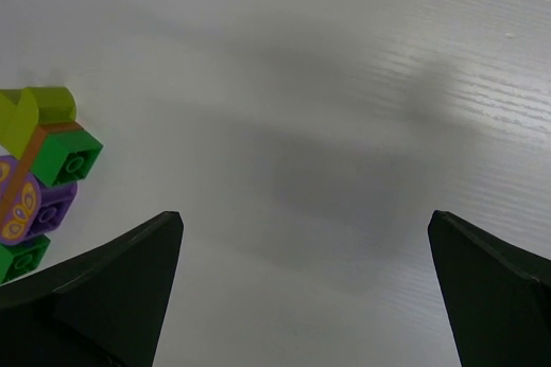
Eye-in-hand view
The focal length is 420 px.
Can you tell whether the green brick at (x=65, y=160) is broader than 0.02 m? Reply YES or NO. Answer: YES
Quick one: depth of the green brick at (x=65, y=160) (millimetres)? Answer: 274 mm
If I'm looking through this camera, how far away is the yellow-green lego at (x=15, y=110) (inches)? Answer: 10.6 in
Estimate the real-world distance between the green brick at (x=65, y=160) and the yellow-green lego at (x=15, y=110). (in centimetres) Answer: 4.5 cm
